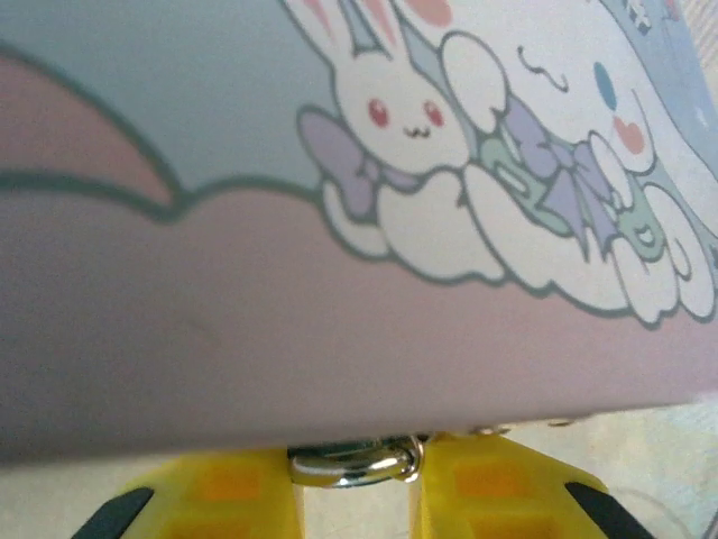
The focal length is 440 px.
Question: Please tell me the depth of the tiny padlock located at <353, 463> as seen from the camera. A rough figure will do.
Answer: approximately 7 centimetres

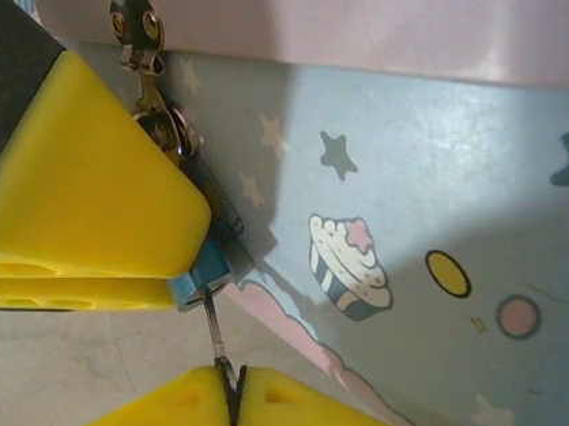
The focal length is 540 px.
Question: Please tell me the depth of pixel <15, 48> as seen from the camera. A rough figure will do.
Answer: approximately 8 centimetres

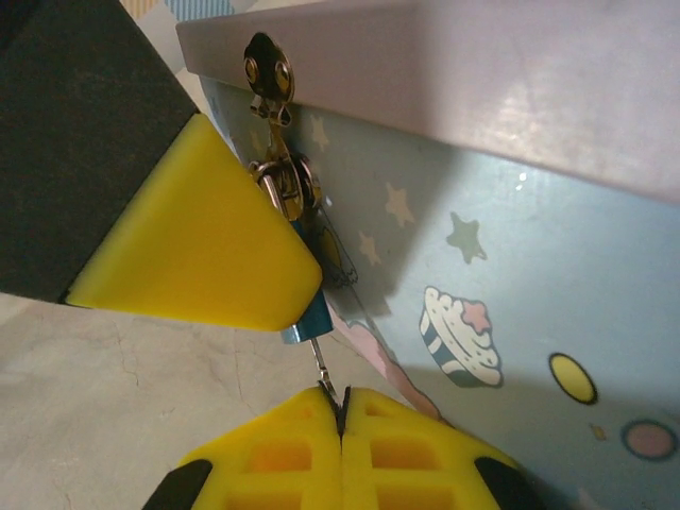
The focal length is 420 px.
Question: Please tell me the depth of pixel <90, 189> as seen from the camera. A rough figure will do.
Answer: approximately 7 centimetres

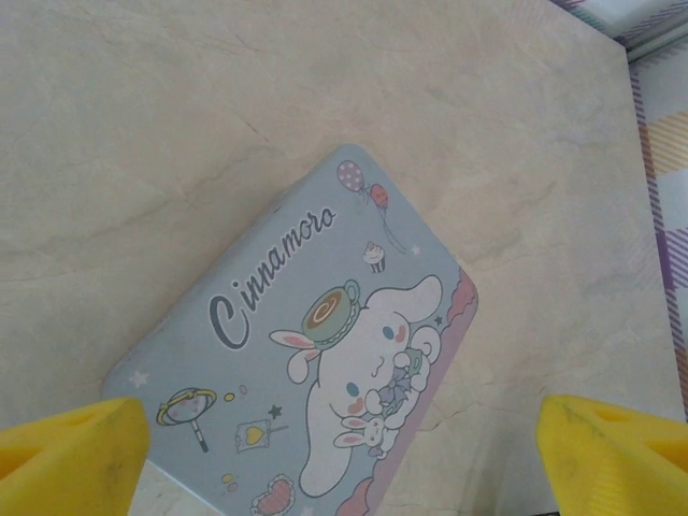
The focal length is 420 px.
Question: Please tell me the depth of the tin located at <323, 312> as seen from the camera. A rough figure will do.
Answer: approximately 20 centimetres

